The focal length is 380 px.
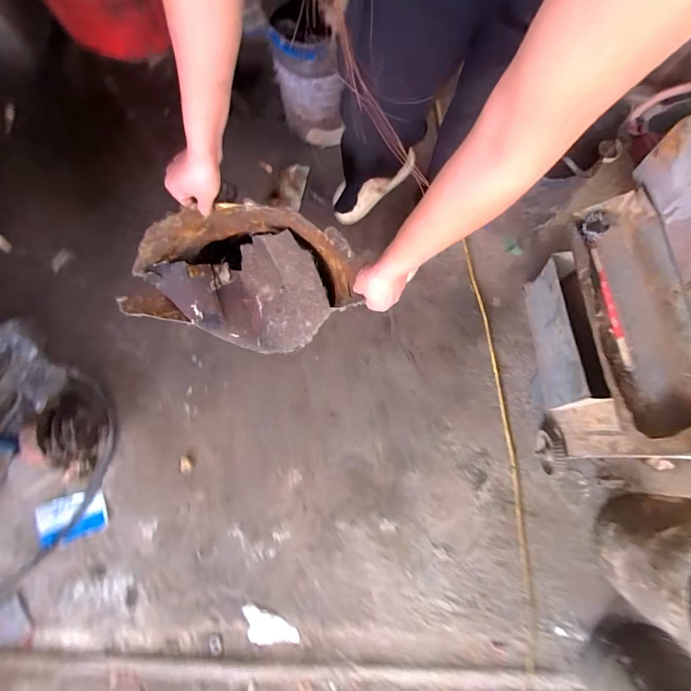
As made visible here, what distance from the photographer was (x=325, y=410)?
3.359 ft

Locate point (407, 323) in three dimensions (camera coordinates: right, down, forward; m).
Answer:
(0.173, -0.061, 1.068)

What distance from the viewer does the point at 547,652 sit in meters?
0.907

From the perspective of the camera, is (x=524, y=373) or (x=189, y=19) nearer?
(x=189, y=19)

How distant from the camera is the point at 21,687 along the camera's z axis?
0.884 metres

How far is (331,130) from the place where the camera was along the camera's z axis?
1093 mm

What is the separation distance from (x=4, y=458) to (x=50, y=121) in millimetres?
1109

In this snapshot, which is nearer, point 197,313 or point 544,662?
point 197,313

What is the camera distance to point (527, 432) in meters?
1.015

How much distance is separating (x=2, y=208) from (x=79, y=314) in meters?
0.406

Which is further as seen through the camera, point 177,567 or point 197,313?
point 177,567

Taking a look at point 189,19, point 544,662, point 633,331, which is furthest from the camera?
point 544,662

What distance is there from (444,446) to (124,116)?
1.432 metres

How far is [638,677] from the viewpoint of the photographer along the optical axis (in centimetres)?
77.8

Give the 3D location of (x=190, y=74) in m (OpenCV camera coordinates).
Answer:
(-0.175, -0.307, 0.430)

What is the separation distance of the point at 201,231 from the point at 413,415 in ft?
2.206

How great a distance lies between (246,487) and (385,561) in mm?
392

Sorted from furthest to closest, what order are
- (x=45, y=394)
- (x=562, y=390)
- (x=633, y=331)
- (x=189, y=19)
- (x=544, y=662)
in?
(x=45, y=394)
(x=544, y=662)
(x=562, y=390)
(x=633, y=331)
(x=189, y=19)

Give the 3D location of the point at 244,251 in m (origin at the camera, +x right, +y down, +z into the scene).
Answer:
(-0.207, -0.193, 0.779)

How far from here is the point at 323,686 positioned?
908mm

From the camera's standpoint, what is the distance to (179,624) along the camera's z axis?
907 mm

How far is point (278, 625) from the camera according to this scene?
2.995 ft

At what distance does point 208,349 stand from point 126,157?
29.68 inches
